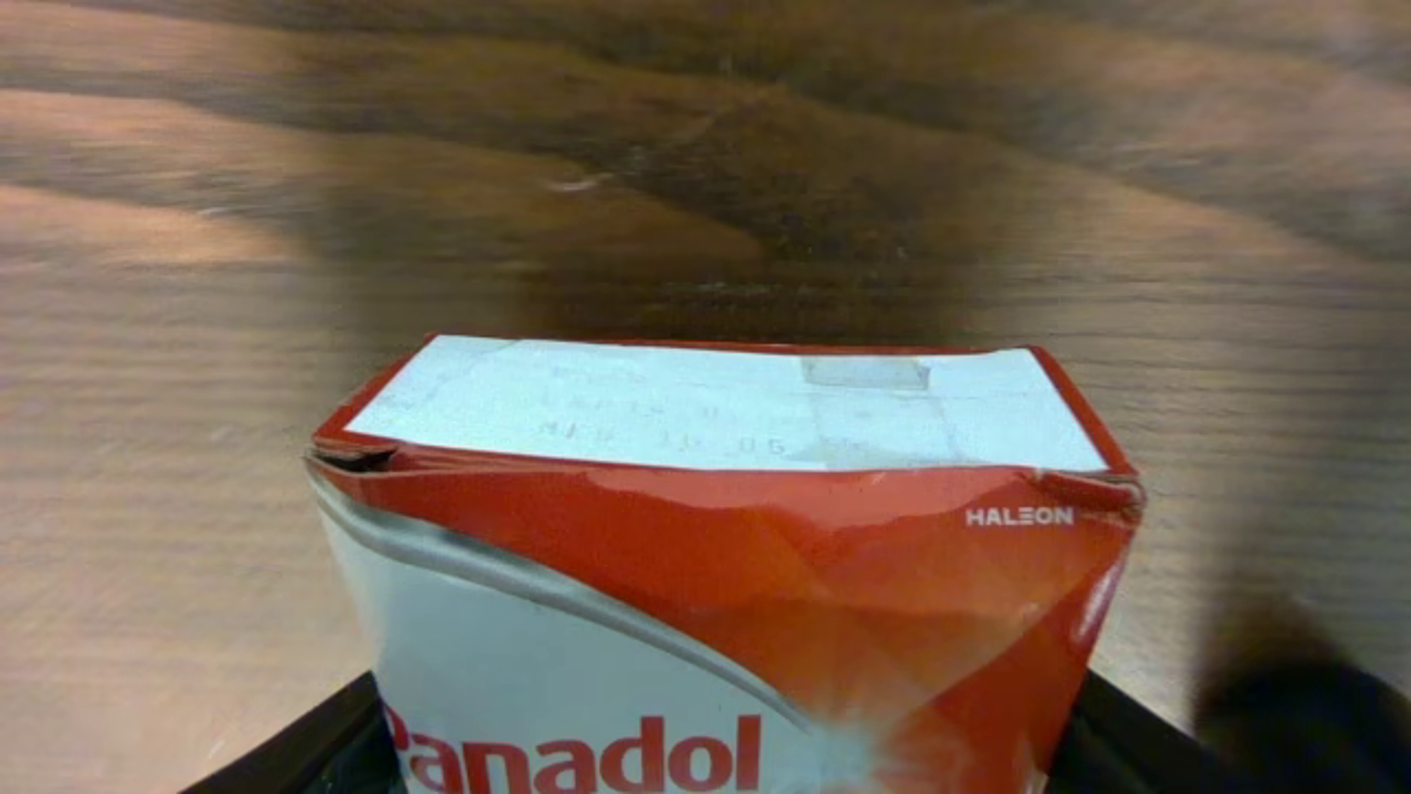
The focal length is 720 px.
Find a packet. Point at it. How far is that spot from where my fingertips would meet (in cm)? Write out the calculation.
Where the fingertips would meet: at (704, 651), depth ~ 9.5 cm
Packet: at (733, 570), depth ~ 5.8 cm
Forward = object depth - fingertip depth = 5.8 - 9.5 = -3.7 cm
Right of the fingertips ~ 0.3 cm
Down from the fingertips ~ -2.0 cm
Total distance = sqrt(forward**2 + right**2 + down**2) = sqrt((-3.7)**2 + 0.3**2 + (-2.0)**2) = 4.2 cm
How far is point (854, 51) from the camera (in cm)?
8.6
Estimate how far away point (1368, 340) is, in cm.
10.0
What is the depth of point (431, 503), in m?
0.058
